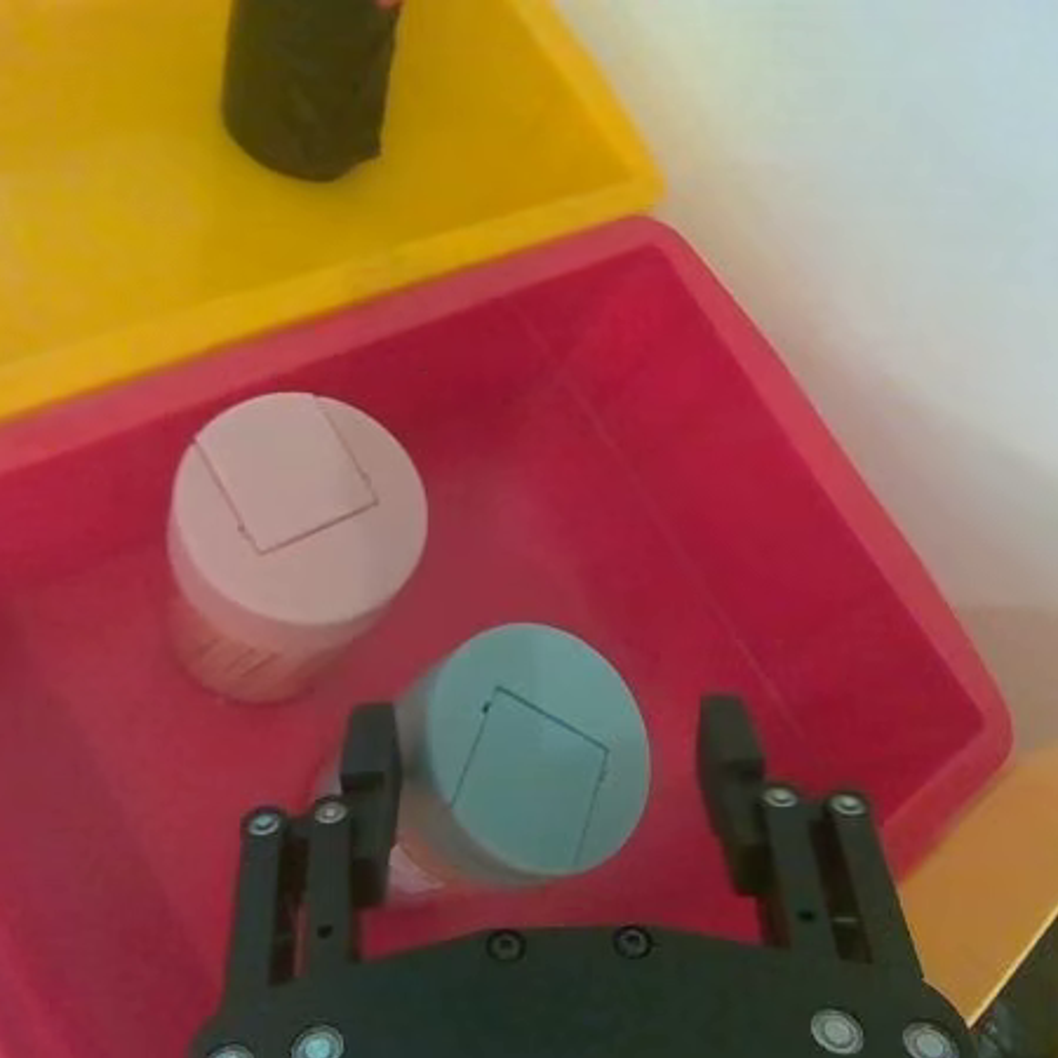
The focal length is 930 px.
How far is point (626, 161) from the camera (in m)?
0.271
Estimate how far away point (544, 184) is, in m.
0.296
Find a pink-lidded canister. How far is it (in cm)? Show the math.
Location: (302, 511)
Endpoints: (170, 547), (422, 547)
Size in the image = 422 - 170 = 252 px
True size ≈ 4.8 cm
Depth = focal length × true size / size in the image = 930 × 4.8 / 252 = 17.7 cm
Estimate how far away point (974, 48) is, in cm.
23.8
